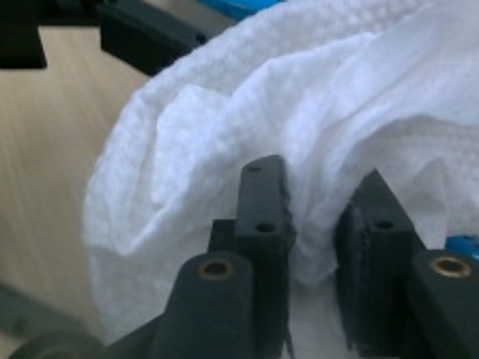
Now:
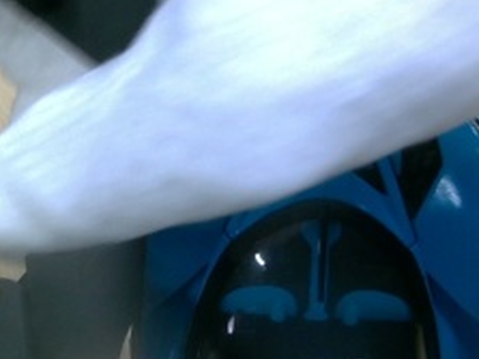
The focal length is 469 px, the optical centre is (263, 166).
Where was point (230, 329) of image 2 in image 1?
out of view
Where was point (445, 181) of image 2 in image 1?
out of view
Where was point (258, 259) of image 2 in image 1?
out of view
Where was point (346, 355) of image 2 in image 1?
out of view
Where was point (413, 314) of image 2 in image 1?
out of view
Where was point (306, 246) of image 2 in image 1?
out of view
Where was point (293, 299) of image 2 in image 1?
out of view
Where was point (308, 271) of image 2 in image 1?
out of view
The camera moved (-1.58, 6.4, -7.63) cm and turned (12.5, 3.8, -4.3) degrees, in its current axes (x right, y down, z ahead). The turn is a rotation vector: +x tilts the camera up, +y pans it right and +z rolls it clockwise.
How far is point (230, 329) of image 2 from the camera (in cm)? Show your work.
Same point in image 1: out of view, so can't triangulate
Depth: about 7.2 cm
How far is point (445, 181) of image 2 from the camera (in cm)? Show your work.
Same point in image 1: out of view, so can't triangulate
Depth: about 7.1 cm
